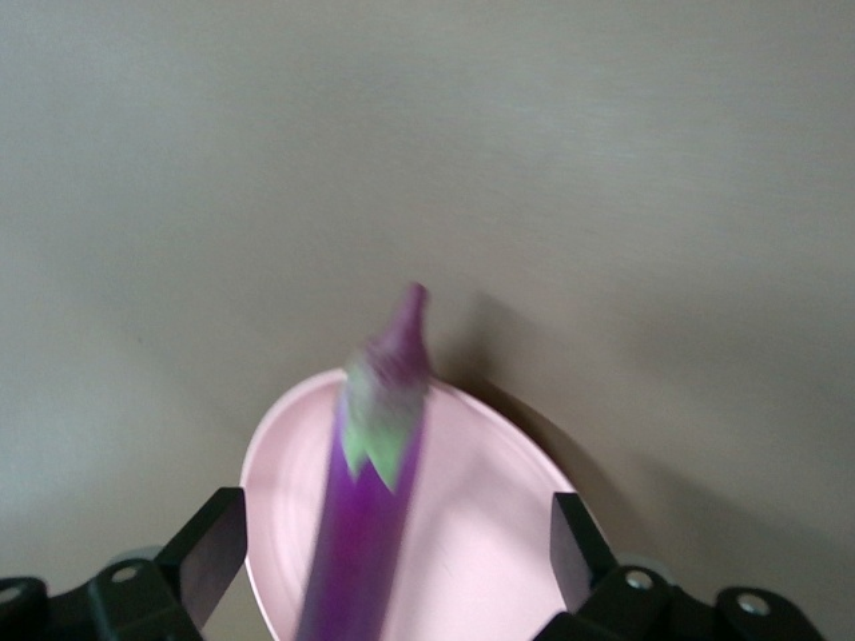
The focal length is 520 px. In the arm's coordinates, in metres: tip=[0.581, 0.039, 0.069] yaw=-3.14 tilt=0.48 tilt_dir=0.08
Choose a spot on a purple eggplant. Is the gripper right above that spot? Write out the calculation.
Purple eggplant: at (378, 426)
Spot straight below the gripper: (479, 453)
Offset right in the picture ≈ -0.013 m
Offset up in the picture ≈ 0.026 m
Picture right, in the arm's axes = (cos(yaw), sin(yaw)) = (cos(-3.14), sin(-3.14)) = (-1.000, -0.002)
Picture up, in the arm's axes = (-sin(yaw), cos(yaw)) = (0.002, -1.000)
Move = offset right * picture right + offset up * picture up = -0.013 * (-1.000, -0.002) + 0.026 * (0.002, -1.000) = (0.013, -0.026) m
Target = tip + move = (0.581, 0.039) + (0.013, -0.026) = (0.594, 0.013) m
Length of the move = sqrt(0.013^2 + (-0.026)^2) = 0.029 m
Lined up (within 0.02 m)? 0.029 >= 0.02, so no
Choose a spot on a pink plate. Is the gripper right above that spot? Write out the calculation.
Pink plate: at (473, 580)
Spot straight below the gripper: (479, 453)
Offset right in the picture ≈ -0.004 m
Offset up in the picture ≈ -0.063 m
Picture right, in the arm's axes = (cos(yaw), sin(yaw)) = (cos(-3.14), sin(-3.14)) = (-1.000, -0.002)
Picture up, in the arm's axes = (-sin(yaw), cos(yaw)) = (0.002, -1.000)
Move = offset right * picture right + offset up * picture up = -0.004 * (-1.000, -0.002) + (-0.063) * (0.002, -1.000) = (0.004, 0.063) m
Target = tip + move = (0.581, 0.039) + (0.004, 0.063) = (0.585, 0.102) m
Length of the move = sqrt(0.004^2 + 0.063^2) = 0.063 m
Lined up (within 0.02 m)? 0.063 >= 0.02, so no
